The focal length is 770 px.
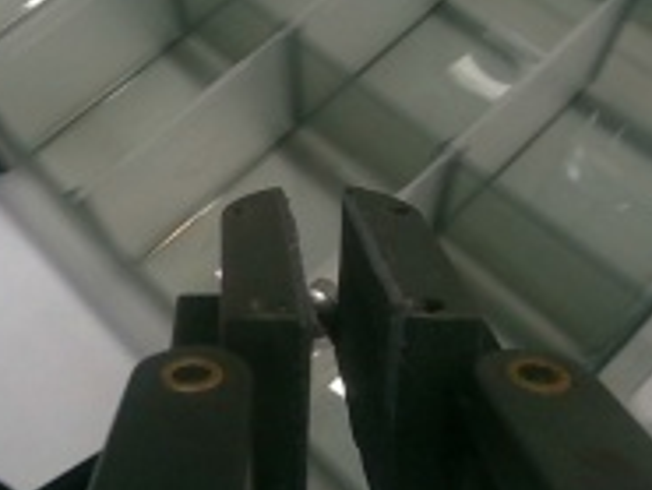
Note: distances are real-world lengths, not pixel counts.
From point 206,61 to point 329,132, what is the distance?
1.91 inches

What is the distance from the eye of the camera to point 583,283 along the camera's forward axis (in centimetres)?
16.3

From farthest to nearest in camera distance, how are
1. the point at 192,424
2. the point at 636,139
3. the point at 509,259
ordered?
the point at 636,139, the point at 509,259, the point at 192,424

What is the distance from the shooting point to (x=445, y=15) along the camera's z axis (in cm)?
22.6

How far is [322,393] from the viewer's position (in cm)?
17.9

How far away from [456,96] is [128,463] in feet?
0.57

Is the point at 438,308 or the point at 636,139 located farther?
the point at 636,139

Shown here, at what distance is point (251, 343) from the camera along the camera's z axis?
78 mm

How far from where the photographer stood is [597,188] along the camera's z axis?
0.20 metres

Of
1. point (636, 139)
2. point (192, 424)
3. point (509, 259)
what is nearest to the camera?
point (192, 424)

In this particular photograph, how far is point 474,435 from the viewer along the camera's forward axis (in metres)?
0.07

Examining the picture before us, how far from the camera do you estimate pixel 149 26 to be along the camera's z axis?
0.692ft

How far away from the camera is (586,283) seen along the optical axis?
0.16 m

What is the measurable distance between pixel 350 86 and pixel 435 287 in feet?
0.33

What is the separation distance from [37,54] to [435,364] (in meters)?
0.15

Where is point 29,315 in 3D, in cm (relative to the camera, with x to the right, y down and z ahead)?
(-7.6, 1.8, 19.1)

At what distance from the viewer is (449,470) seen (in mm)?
79

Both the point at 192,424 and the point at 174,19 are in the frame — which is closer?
the point at 192,424

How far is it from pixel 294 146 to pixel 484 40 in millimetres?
64

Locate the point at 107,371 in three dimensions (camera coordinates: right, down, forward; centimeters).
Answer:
(-5.4, 3.1, 18.5)

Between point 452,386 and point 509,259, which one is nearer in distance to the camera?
point 452,386

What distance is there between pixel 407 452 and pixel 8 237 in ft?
0.51

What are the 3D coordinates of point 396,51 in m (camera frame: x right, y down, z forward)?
(0.020, -0.056, 0.222)
